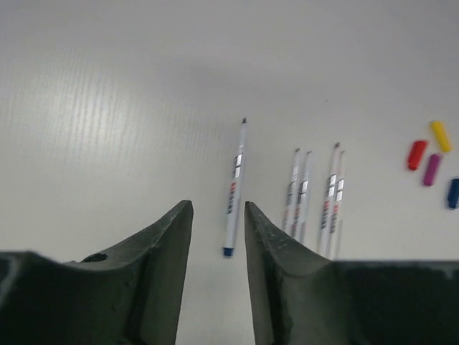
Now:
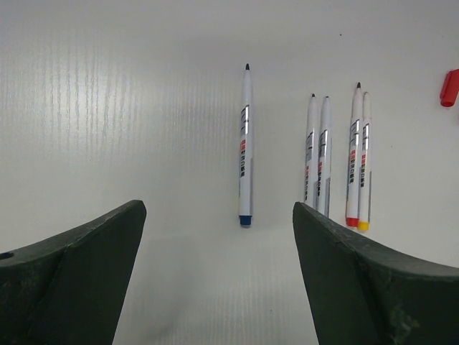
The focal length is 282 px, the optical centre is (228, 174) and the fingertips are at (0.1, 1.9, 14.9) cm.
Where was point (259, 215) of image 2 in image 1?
[240, 248]
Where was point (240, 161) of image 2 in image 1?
[229, 200]
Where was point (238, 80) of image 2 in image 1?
[235, 129]
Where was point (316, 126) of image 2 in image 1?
[298, 177]
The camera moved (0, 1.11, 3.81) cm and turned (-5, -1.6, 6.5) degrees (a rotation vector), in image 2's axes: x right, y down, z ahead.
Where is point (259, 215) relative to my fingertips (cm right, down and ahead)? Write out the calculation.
Same point in image 1: (240, 248)
Lens distortion: small
Corrected for the turn = (240, 248) rotated by (5, 1.6, -6.5) degrees = (254, 220)
Shift in x = 254 - 259 = -5 px, too small to triangulate
Depth ~ 23.0 cm
Right of the camera = (x - centre x) * depth / focal length = (259 - 228) * 23.0 / 282 = 2.5 cm
Down from the camera = (y - centre y) * depth / focal length = (215 - 174) * 23.0 / 282 = 3.3 cm
From the fingertips = (right, down, depth) - fingertips = (2.5, 3.3, 23.0) - (0.1, 1.9, 14.9) = (2.4, 1.4, 8.1) cm
Between the fingers? no
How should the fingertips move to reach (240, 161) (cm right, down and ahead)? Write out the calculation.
Same point in image 1: (229, 200)
Lens distortion: small
Corrected for the turn = (229, 200) rotated by (5, 1.6, -6.5) degrees = (238, 175)
Shift in y = 175 - 161 = 14 px
Pixels from centre = 175 - 174 = 1 px
Depth = (focal length * move down - pixels from centre * move ahead) / shift = (282 * 1.11 - 1 * 3.81) / 14 = (313.02 - 3.81) / 14 = 309.21 / 14 = 22.1 cm
Right of the camera = (x - centre x) * depth / focal length = (240 - 228) * 22.1 / 282 = 0.9 cm
Down from the camera = (y - centre y) * depth / focal length = (161 - 174) * 22.1 / 282 = -1.0 cm
From the fingertips = (right, down, depth) - fingertips = (0.9, -1.0, 22.1) - (0.1, 1.9, 14.9) = (0.8, -2.9, 7.2) cm
Between the fingers? no
